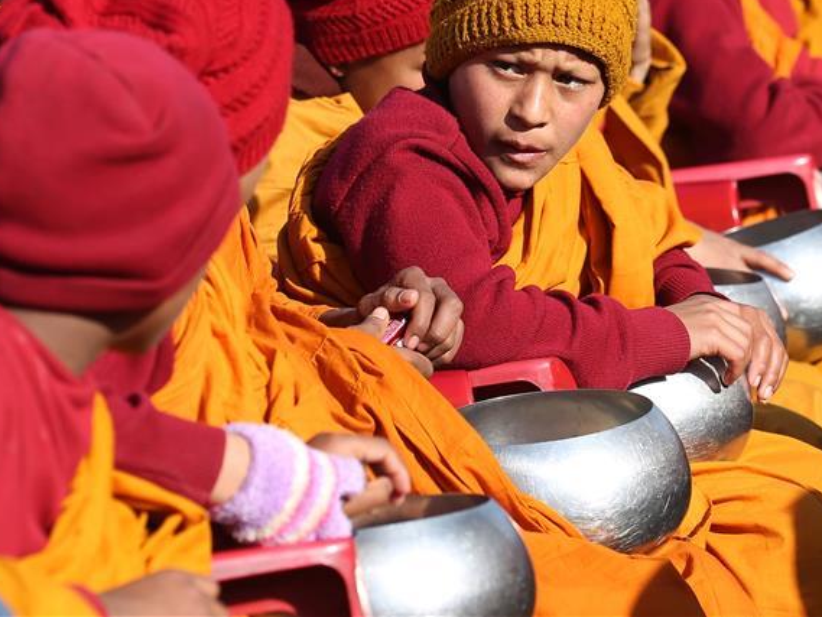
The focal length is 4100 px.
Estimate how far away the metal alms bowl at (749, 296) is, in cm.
686.7
